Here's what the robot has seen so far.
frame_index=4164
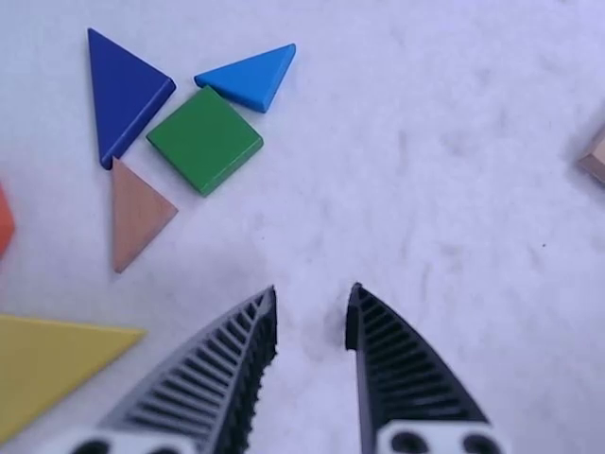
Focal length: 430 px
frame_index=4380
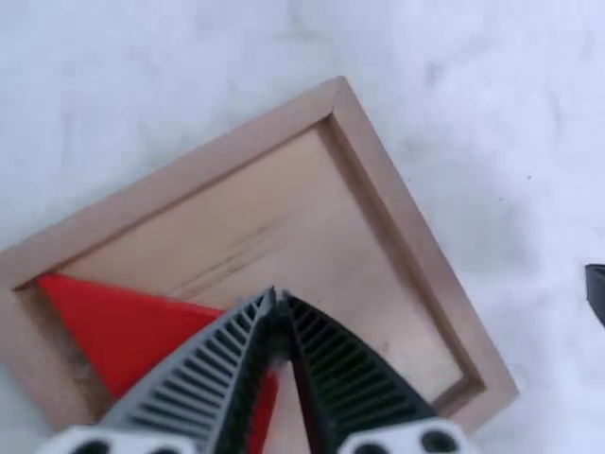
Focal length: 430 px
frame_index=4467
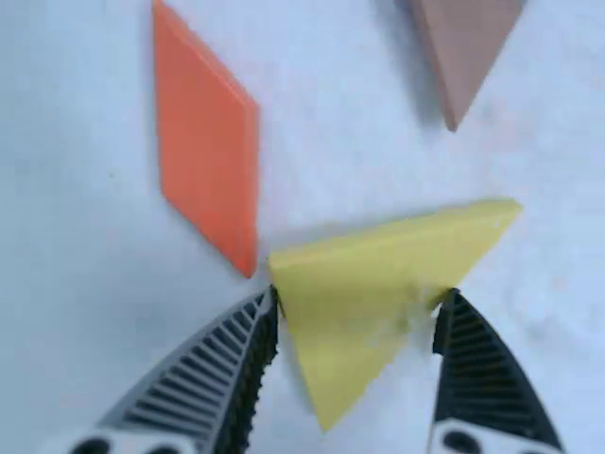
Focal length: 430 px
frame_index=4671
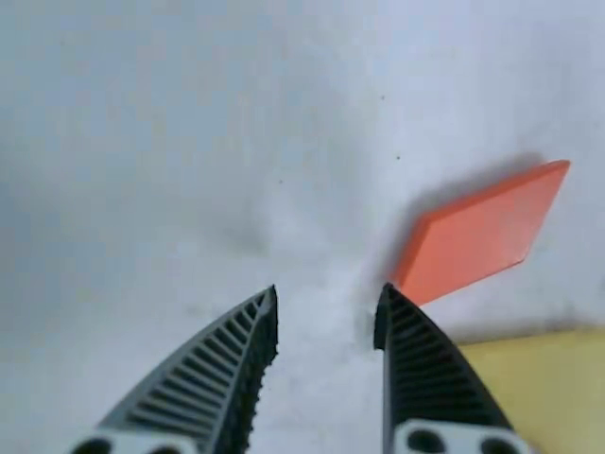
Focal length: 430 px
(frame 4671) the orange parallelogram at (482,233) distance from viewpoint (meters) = 0.134
